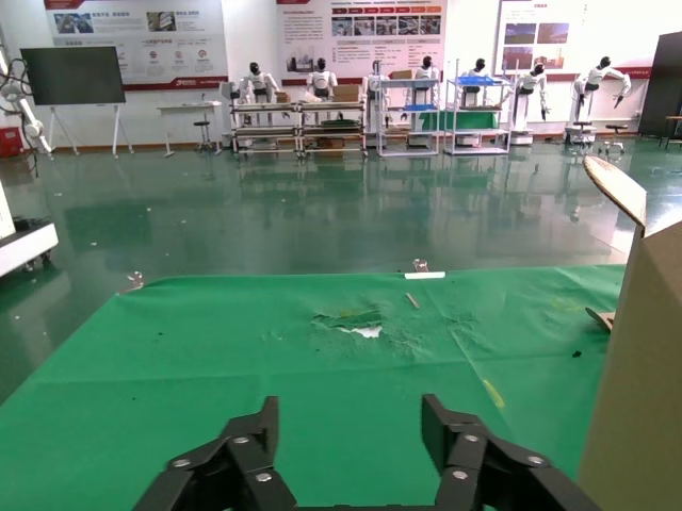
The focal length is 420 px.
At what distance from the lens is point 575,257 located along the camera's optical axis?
2.46 m

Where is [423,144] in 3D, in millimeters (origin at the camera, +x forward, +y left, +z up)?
(5299, -1084, 1386)

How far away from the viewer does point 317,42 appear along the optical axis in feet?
17.27

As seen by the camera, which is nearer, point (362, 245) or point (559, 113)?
point (362, 245)

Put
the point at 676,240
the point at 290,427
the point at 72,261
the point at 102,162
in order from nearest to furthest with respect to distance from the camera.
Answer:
1. the point at 676,240
2. the point at 290,427
3. the point at 72,261
4. the point at 102,162

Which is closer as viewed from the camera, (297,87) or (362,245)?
(362,245)

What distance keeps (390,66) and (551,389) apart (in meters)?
5.58

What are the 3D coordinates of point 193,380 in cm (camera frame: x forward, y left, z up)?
(50.6, 17.6, -15.4)

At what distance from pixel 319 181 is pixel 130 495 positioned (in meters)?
3.94

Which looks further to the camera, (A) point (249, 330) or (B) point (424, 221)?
(B) point (424, 221)

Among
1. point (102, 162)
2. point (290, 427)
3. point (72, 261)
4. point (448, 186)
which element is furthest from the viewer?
point (102, 162)

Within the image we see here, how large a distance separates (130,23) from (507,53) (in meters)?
4.68

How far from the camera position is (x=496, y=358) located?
0.53 meters

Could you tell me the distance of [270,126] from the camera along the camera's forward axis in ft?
16.91

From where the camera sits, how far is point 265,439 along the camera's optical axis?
14.0 cm

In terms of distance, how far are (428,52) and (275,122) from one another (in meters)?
2.15

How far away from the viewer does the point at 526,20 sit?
5.21 m

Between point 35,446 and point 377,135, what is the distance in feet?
16.77

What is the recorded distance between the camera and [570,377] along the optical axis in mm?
494

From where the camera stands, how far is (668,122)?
5206mm

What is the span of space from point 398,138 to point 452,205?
2371mm

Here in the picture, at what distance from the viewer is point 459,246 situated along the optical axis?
2638mm

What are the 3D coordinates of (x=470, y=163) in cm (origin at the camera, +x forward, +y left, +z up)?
(468.5, -148.6, 101.2)
